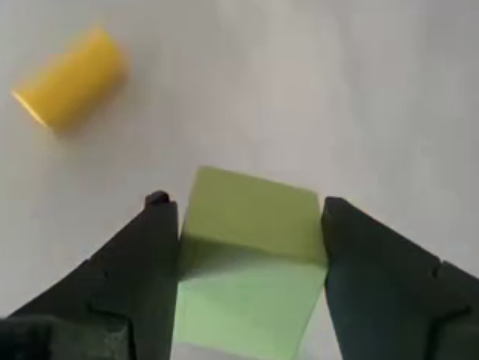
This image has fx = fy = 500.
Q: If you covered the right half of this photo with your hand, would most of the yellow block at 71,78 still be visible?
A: Yes.
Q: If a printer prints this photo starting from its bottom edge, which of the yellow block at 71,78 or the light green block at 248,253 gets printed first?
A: The light green block.
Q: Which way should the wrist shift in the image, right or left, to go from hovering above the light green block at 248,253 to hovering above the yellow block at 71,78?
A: Left.
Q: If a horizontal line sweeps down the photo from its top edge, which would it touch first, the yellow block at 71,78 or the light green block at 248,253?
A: The yellow block.
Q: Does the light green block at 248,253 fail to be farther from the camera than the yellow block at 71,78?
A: Yes.
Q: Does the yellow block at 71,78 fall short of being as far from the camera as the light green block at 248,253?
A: No.
